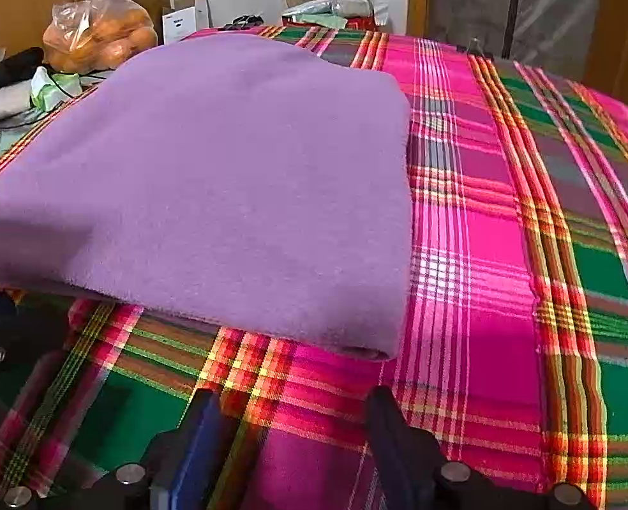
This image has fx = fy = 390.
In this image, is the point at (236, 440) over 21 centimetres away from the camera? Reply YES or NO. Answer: NO.
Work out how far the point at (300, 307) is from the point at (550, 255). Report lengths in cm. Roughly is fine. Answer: 14
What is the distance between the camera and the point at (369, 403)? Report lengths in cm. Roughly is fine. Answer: 11
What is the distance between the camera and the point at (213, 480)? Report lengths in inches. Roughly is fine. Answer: 4
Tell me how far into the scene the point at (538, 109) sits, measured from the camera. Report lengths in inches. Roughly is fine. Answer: 12
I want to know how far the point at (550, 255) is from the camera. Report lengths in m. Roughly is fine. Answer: 0.17
